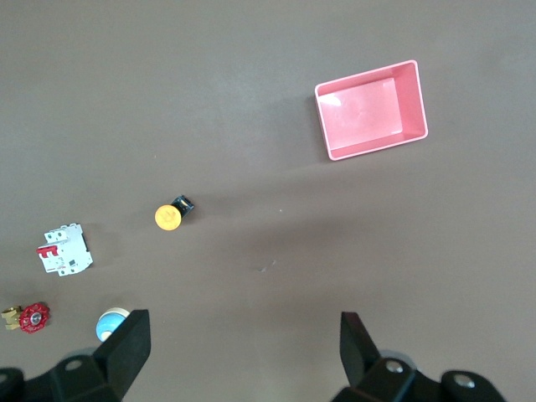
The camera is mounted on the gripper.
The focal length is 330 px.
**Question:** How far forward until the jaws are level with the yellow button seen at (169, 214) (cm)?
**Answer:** Approximately 32.1 cm

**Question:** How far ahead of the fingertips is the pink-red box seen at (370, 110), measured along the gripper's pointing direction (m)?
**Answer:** Approximately 0.376 m

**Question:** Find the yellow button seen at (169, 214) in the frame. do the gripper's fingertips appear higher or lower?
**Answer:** Lower

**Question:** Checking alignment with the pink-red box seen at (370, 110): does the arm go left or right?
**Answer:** Right

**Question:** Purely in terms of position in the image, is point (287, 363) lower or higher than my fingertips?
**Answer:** Lower

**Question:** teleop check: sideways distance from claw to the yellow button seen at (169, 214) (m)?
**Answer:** Left 0.135 m

